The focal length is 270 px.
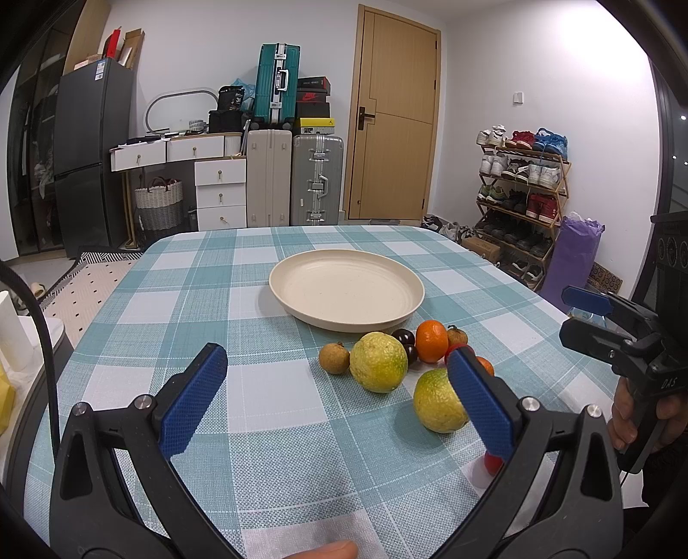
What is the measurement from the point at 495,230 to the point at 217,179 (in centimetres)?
220.7

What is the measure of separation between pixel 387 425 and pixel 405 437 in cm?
2.1

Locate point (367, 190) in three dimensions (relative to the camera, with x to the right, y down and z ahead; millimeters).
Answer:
(321, -818, 2646)

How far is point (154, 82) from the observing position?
1.446m

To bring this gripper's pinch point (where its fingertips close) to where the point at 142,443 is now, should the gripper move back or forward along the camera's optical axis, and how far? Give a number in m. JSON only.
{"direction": "back", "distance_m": 0.088}

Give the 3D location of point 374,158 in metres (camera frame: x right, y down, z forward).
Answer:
(0.382, -1.137, 2.511)

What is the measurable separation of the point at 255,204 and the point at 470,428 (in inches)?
76.03

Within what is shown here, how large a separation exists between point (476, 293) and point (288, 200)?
5.538ft

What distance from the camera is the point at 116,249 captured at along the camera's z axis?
5.463 feet

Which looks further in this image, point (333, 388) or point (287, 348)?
point (287, 348)

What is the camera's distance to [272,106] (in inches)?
65.92

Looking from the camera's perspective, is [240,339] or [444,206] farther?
[444,206]

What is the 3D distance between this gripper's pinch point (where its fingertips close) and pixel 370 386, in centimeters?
12.2

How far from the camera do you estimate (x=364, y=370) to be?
225mm

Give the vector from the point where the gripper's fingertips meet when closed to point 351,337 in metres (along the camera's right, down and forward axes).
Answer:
(0.018, 0.049, 0.190)

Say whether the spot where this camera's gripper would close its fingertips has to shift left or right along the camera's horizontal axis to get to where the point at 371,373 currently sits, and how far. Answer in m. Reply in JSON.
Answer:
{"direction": "right", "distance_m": 0.031}

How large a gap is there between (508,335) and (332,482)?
32.9 centimetres

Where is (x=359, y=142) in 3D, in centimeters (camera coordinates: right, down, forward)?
(22.2, -125.3, 240.2)

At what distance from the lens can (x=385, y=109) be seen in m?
2.307

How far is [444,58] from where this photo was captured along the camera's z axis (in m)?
2.190

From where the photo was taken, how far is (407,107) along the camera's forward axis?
235.9 cm

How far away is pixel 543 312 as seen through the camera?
0.401 metres

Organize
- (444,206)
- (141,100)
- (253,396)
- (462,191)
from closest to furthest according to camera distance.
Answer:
(253,396), (141,100), (462,191), (444,206)

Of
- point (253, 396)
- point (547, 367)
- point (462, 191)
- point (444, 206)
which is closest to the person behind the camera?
point (253, 396)

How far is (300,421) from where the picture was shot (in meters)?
0.206

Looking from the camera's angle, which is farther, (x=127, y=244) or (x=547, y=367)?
(x=127, y=244)

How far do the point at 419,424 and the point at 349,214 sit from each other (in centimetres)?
259.3
